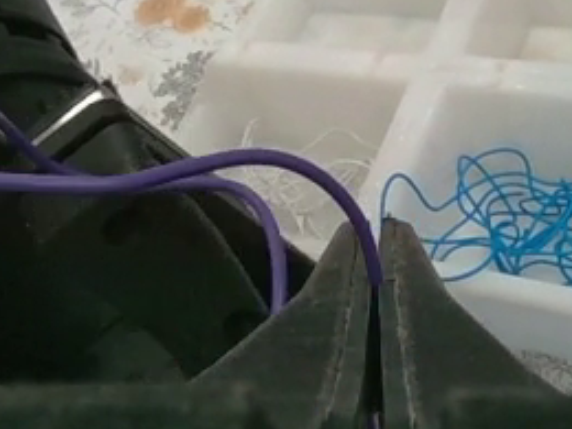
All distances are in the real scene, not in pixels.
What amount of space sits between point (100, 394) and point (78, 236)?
0.394 ft

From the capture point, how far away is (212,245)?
0.173 meters

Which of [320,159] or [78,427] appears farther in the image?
[320,159]

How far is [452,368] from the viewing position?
0.084 m

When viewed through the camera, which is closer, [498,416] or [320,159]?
[498,416]

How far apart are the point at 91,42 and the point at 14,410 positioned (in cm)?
70.6

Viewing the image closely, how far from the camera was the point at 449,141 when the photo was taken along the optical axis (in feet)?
1.464

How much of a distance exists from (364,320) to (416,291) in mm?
10

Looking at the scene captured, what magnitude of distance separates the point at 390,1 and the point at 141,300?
0.454m

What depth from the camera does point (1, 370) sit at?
0.566 ft

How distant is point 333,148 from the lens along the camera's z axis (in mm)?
523

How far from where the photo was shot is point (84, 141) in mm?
167

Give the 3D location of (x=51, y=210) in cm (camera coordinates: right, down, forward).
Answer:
(-3.9, -0.1, 15.0)

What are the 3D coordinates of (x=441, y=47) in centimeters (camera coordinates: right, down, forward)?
(8.3, -8.9, 45.2)

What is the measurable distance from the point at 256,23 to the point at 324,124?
0.108 meters

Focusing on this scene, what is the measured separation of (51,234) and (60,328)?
3.0cm

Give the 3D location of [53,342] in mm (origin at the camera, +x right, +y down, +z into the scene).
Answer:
(-44, 24, 173)

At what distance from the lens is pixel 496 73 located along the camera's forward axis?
1.400 feet

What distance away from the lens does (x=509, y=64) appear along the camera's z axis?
42.6cm

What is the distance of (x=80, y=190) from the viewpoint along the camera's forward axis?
0.475ft
